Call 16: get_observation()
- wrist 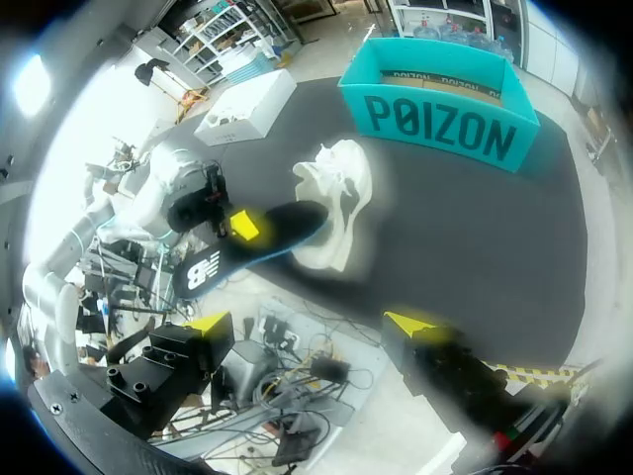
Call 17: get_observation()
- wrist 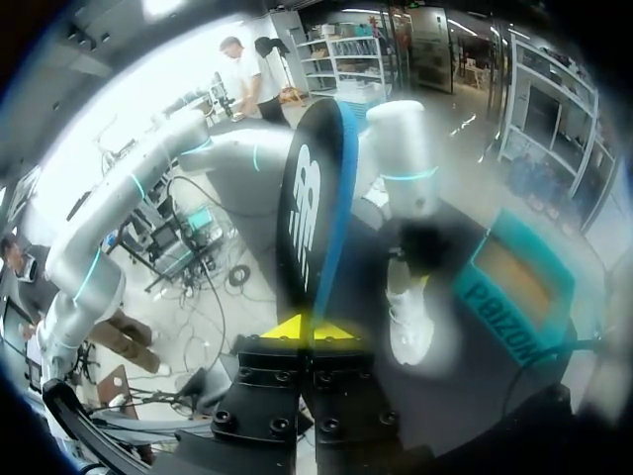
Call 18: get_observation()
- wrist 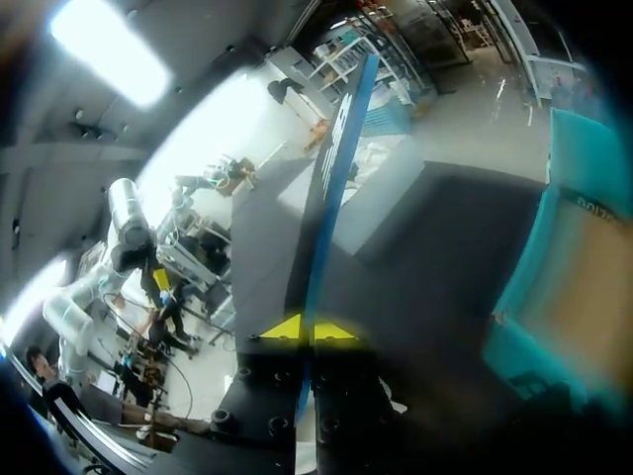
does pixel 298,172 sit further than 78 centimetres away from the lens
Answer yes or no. Yes
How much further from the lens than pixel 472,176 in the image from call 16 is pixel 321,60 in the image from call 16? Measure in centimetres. About 175.4 centimetres
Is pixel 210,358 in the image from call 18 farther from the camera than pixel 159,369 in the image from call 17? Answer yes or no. Yes
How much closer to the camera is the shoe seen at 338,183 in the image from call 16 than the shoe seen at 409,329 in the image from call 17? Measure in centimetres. 6.3 centimetres
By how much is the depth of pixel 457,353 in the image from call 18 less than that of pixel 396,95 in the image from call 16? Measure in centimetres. 11.2 centimetres
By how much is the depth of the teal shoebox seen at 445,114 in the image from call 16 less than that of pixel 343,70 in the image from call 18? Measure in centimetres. 261.5 centimetres
